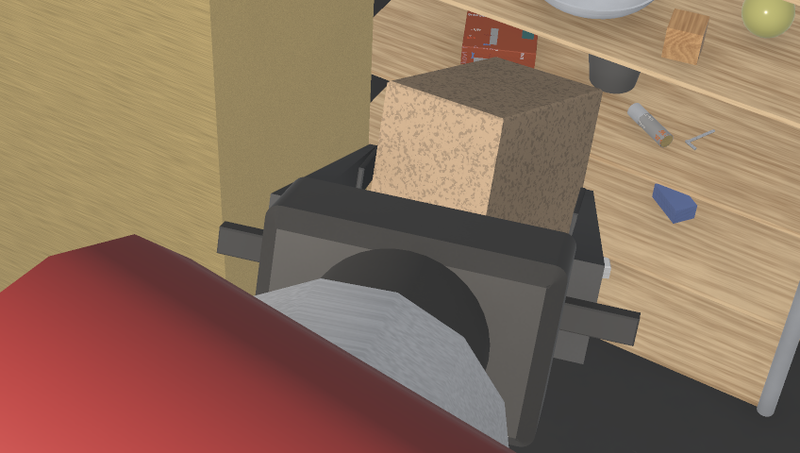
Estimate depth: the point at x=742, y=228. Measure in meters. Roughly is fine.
1.72 meters.
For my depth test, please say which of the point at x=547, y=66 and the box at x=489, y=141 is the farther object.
The point at x=547, y=66.
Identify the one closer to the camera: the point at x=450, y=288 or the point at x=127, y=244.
The point at x=127, y=244.
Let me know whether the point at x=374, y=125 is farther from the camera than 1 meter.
Yes.
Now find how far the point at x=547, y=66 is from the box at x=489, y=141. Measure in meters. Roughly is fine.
1.26 meters.
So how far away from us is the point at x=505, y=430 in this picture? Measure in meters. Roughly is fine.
0.31 meters.
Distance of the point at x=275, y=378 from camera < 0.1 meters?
No.
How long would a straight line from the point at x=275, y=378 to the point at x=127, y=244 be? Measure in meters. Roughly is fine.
0.05 meters.
